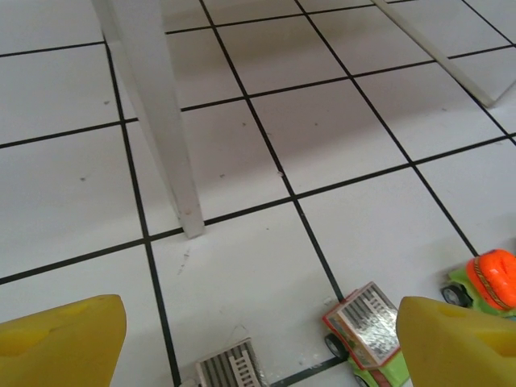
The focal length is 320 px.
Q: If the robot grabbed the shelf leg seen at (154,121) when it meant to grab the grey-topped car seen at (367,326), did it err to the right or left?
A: Left
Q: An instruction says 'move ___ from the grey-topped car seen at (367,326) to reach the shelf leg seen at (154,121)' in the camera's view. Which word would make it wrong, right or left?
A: Right
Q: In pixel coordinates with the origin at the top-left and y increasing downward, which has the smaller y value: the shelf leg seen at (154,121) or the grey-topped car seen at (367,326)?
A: The shelf leg
